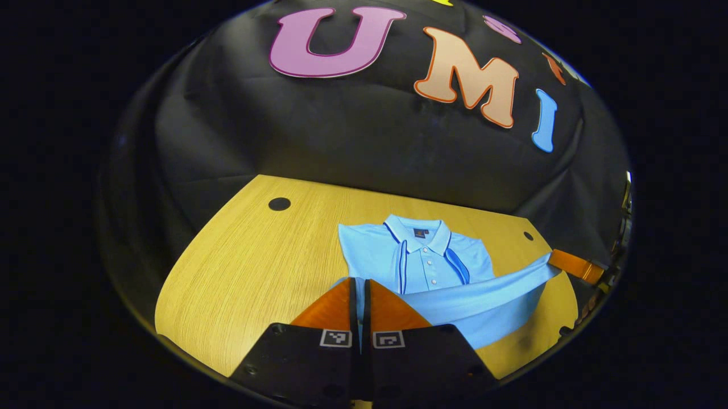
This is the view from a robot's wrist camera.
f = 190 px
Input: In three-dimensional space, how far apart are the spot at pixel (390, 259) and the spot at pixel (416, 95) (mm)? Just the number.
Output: 392
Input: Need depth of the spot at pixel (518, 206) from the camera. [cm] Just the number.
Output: 54.2
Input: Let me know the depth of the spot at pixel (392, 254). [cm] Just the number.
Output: 32.1
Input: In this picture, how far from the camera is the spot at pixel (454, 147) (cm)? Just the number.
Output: 40.3
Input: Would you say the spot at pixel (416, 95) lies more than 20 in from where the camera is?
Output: No
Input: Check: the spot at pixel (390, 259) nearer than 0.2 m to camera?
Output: No
